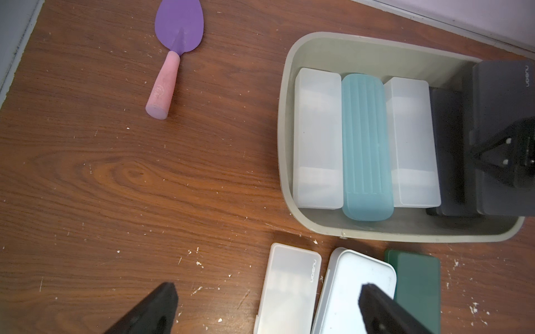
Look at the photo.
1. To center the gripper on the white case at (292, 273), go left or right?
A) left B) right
B
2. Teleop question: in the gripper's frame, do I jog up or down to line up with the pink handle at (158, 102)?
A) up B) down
A
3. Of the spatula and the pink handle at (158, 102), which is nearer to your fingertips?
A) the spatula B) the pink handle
B
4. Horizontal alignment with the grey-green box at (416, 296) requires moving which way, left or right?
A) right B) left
A
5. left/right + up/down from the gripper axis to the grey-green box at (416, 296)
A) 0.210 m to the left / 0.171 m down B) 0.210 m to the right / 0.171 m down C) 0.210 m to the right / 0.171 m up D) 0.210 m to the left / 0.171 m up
B
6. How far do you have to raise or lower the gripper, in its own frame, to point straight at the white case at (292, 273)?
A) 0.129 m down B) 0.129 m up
A
